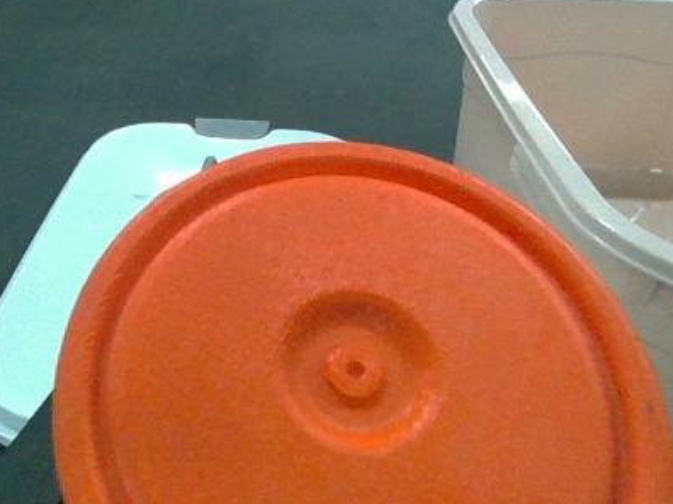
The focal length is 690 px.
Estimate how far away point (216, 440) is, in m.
0.063
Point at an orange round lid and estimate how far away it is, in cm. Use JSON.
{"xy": [339, 364], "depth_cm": 6.5}
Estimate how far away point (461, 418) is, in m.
0.064
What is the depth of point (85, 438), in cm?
6.2
